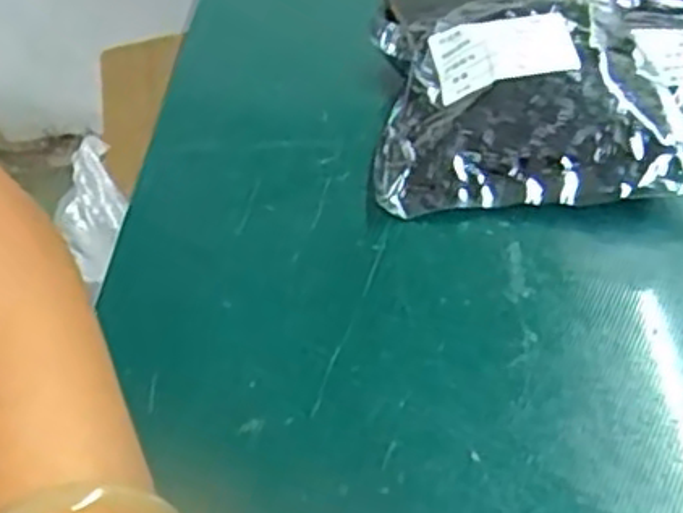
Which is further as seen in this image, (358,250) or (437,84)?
(437,84)

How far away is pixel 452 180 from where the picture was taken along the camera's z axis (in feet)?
1.380

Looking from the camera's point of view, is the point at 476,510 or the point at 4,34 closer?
the point at 476,510

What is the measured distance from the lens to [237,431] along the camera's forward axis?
332 millimetres

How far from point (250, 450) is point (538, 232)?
164 millimetres

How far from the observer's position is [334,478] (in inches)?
12.25

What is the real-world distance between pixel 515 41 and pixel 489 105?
39 millimetres

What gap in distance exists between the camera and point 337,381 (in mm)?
345

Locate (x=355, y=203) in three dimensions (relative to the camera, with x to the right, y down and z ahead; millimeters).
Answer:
(7, -25, 429)

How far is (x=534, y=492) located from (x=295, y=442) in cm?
8.7

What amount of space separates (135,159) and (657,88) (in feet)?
2.394

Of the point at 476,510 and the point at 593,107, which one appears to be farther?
the point at 593,107

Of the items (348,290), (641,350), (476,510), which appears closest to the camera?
(476,510)

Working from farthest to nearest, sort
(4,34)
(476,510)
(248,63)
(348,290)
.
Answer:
(4,34) → (248,63) → (348,290) → (476,510)

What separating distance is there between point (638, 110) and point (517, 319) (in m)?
0.127

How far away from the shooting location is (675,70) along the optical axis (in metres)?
0.441

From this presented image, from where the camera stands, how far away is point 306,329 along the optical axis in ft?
1.205

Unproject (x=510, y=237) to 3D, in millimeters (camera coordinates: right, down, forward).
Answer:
(75, -9, 401)

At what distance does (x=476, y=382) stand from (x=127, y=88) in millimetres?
824

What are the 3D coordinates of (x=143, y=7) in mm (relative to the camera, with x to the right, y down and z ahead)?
(-323, -407, 1524)

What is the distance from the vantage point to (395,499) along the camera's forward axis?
0.302 metres

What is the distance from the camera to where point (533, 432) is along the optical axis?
0.318 meters

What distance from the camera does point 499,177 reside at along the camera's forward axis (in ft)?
1.370
